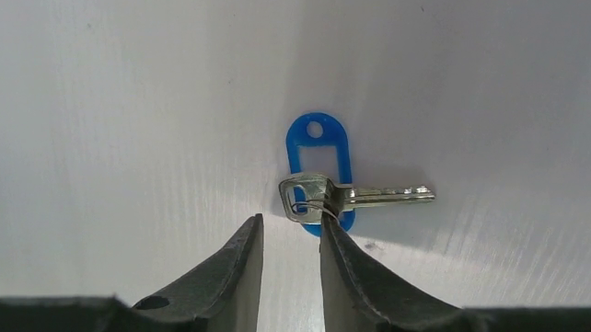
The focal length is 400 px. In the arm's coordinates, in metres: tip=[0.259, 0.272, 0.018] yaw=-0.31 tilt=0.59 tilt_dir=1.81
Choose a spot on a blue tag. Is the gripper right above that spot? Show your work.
Blue tag: pixel (333, 137)
Spot straight below the gripper: (297, 219)
Gap right in the image ≈ 0.012 m
Gap up in the image ≈ 0.034 m
Image right, in the arm's axes = (cos(yaw), sin(yaw)) = (cos(-0.31), sin(-0.31)) = (0.952, -0.305)
Image up, in the arm's axes = (-sin(yaw), cos(yaw)) = (0.305, 0.952)
Move = gap right × image right + gap up × image up = 0.012 × (0.952, -0.305) + 0.034 × (0.305, 0.952) = (0.022, 0.029) m
New position = tip + move = (0.259, 0.272) + (0.022, 0.029) = (0.281, 0.301) m
Distance to move = √(0.022² + 0.029²) = 0.036 m
Lined up (within 0.02 m)? 0.036 ≥ 0.02, so no
